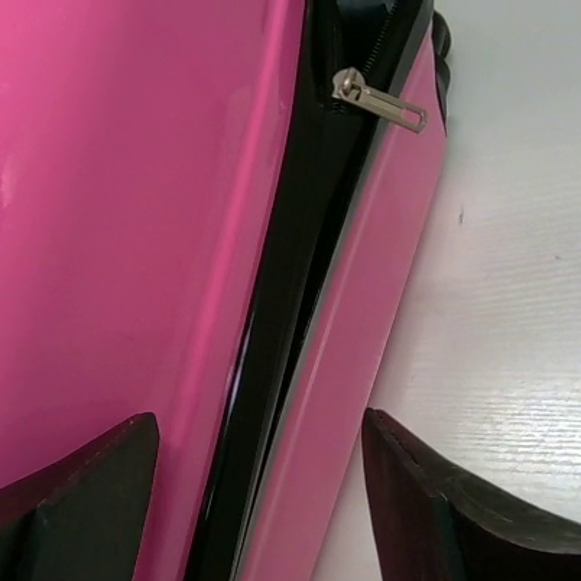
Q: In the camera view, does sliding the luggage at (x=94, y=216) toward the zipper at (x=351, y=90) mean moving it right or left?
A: right
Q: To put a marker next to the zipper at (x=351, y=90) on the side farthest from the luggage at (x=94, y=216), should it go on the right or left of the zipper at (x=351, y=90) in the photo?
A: right
